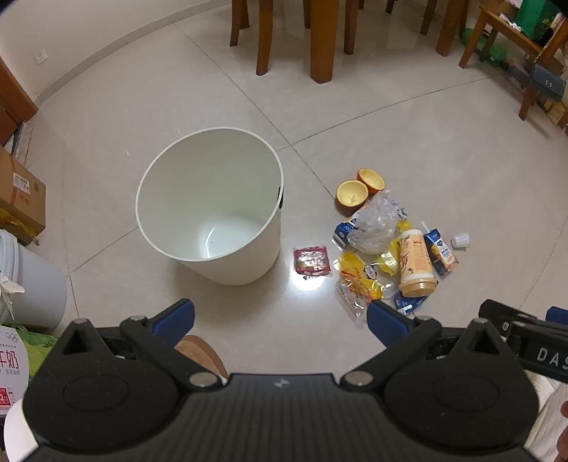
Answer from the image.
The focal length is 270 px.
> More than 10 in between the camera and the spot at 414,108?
yes
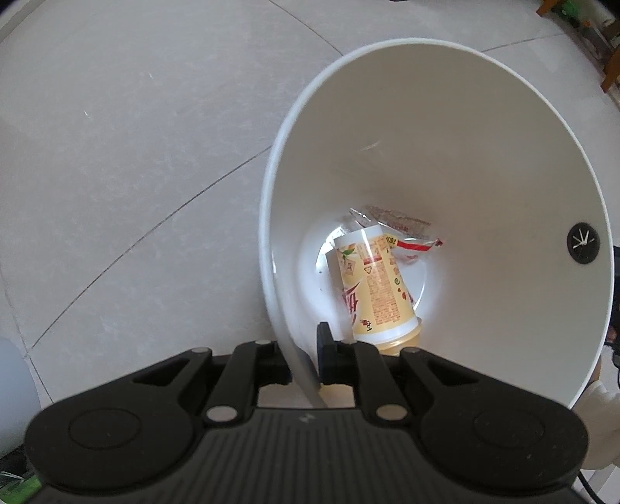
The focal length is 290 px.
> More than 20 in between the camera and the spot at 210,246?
no
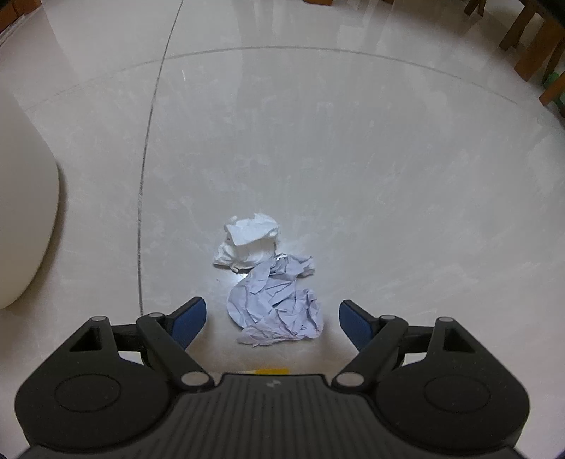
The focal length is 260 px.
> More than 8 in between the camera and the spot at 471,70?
yes
